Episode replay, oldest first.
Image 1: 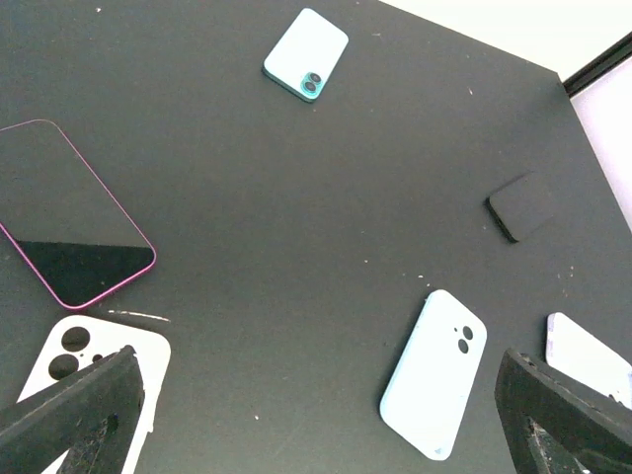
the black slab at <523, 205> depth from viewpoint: 21.4 in.
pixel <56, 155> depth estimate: 11.7 in.
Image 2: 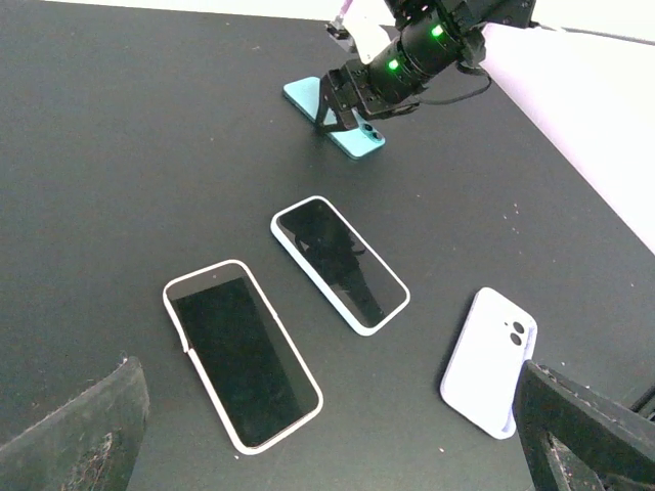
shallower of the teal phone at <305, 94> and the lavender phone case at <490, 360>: The lavender phone case.
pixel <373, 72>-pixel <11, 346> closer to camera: Pixel <11, 346>.
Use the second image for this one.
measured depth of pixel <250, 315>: 13.3 in.
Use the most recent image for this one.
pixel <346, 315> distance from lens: 14.6 in.
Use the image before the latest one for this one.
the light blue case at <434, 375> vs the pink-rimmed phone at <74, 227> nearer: The pink-rimmed phone.
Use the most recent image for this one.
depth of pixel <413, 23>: 14.9 in.
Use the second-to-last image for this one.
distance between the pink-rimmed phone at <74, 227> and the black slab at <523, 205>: 21.2 in.
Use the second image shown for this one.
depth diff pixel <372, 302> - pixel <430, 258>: -2.9 in.
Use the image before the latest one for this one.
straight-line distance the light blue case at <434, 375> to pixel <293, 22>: 17.4 in.
